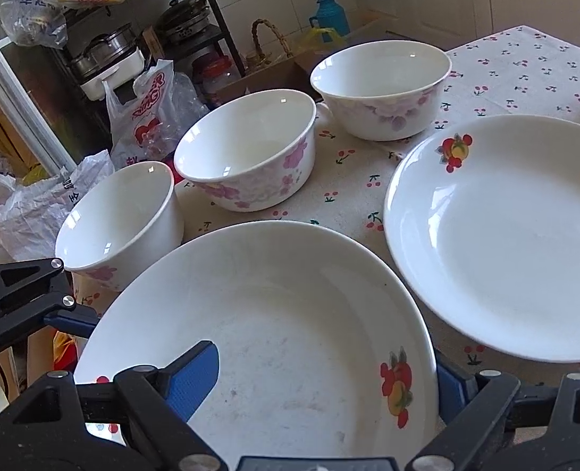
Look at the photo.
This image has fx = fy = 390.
At which pixel can you see the held plate, and how far away, in inches? (278, 319), 6.6 in
Camera-to-spot at (353, 293) range? 5.9 in
